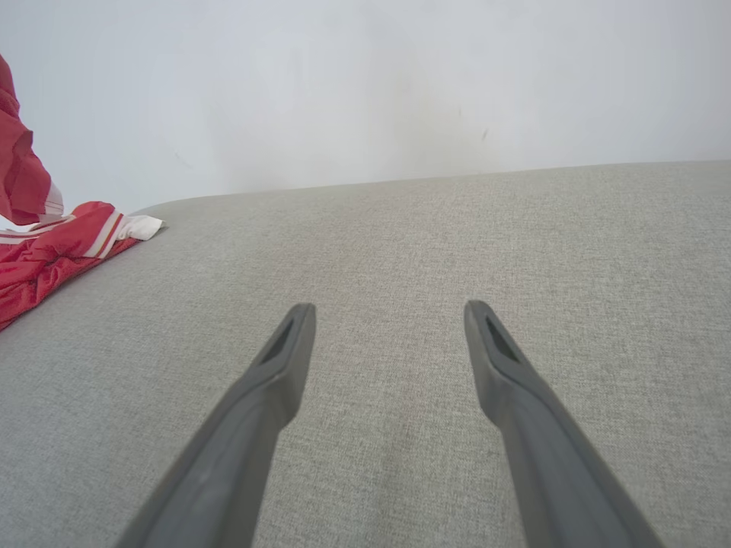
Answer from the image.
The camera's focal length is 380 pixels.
am i right that the point at [627, 515] is further from camera than the point at [327, 97]
Reply YES or NO. NO
Which object lies further away from the lens, the point at [314, 119] or the point at [54, 250]? Answer in a sentence. That would be the point at [314, 119].
how far between the point at [620, 211] and the point at [343, 458]
Answer in a sentence. I get 25.1 centimeters.
Estimate the camera's range to the point at [343, 458]. Answer in a sentence. I'd say 16.8 centimeters.
